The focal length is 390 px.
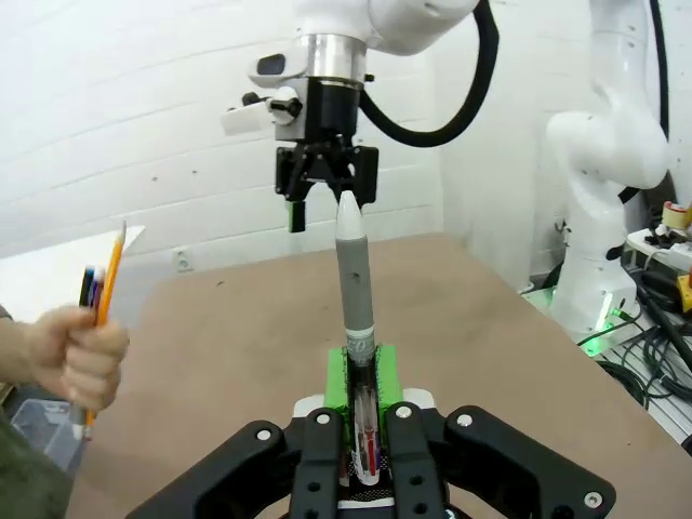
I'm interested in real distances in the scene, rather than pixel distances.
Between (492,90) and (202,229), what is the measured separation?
1.406m

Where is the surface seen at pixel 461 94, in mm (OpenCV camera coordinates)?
(487, -717, 1496)

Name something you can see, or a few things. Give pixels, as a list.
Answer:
- pen (354, 276)

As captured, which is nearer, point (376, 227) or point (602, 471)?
point (602, 471)

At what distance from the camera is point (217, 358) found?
1.577 feet

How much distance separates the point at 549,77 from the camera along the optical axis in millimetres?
1536

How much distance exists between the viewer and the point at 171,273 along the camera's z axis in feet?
5.548

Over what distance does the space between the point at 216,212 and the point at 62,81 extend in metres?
0.949

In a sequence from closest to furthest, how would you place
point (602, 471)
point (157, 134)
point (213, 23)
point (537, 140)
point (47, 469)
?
1. point (602, 471)
2. point (47, 469)
3. point (213, 23)
4. point (157, 134)
5. point (537, 140)

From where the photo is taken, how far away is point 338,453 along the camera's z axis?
0.301 feet

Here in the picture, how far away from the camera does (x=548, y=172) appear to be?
1735 millimetres

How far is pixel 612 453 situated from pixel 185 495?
369 mm

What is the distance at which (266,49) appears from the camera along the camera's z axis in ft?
4.514

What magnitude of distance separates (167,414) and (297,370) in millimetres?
163

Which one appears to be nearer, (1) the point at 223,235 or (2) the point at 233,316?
(2) the point at 233,316

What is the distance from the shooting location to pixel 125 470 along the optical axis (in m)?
0.312

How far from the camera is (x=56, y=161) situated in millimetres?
1366

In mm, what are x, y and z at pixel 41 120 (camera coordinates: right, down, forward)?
(-1347, -639, 1272)
